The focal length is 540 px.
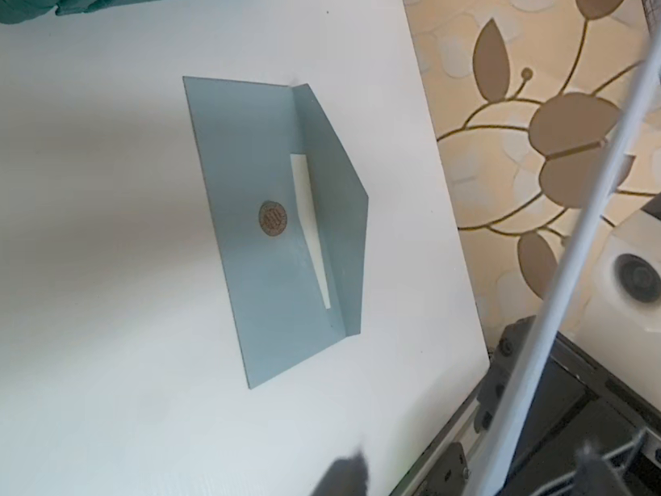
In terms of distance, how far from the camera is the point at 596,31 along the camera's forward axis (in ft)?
2.065

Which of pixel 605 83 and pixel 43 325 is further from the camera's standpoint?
pixel 605 83

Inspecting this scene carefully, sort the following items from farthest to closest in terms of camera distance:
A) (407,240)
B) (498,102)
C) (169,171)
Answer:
(498,102) > (407,240) > (169,171)

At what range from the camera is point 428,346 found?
2.046 feet

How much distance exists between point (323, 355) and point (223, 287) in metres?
0.113

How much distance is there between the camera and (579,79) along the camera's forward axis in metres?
0.657

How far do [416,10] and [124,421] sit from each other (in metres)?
0.643

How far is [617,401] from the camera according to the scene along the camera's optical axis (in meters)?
0.209

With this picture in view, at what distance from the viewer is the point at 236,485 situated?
41.5 centimetres

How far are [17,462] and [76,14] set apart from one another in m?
0.237

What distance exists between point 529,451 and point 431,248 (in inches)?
18.39

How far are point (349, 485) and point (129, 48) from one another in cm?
36.9

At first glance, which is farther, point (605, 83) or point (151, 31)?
point (605, 83)

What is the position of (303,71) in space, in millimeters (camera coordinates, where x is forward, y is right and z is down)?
(528, -23, -160)

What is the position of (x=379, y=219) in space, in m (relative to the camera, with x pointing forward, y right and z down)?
(0.589, 0.057, -0.030)

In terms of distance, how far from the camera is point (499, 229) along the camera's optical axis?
2.538ft

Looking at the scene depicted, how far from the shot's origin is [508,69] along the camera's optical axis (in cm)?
71.5

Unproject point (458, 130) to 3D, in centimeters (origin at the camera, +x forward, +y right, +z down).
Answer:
(78.1, 19.2, -16.5)

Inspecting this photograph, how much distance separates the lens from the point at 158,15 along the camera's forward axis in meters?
0.417

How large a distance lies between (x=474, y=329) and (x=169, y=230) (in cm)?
44.8

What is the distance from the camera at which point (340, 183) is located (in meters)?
0.490

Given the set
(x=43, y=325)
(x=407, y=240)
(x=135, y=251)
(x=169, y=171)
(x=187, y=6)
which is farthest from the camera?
(x=407, y=240)

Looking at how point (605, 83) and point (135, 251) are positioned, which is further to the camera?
point (605, 83)
